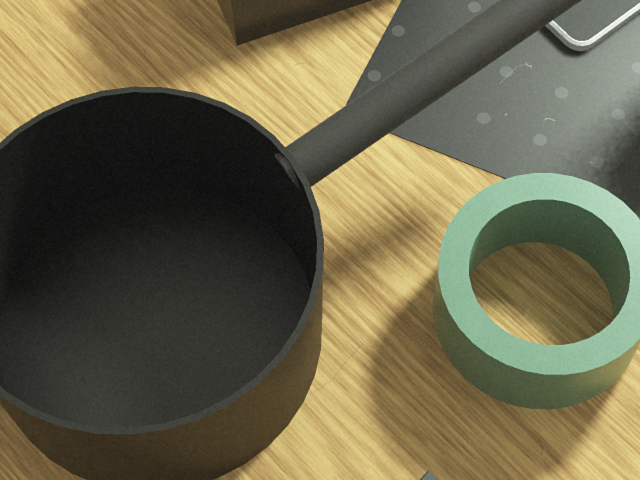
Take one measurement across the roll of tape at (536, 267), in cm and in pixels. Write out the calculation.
Actual span ≈ 11.4 cm
Edge pixels: (536, 173), (536, 408)
Apparent span = 408 - 173 = 235 px
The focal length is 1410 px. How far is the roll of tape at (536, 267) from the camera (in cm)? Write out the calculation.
Distance = focal length * actual span / apparent span = 1410 * 11.4 / 235 = 68.4 cm
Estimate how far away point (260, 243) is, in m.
0.725
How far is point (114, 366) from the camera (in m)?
0.697
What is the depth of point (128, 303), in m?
0.711
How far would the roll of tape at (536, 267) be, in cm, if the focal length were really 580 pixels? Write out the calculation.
Distance = focal length * actual span / apparent span = 580 * 11.4 / 235 = 28.1 cm
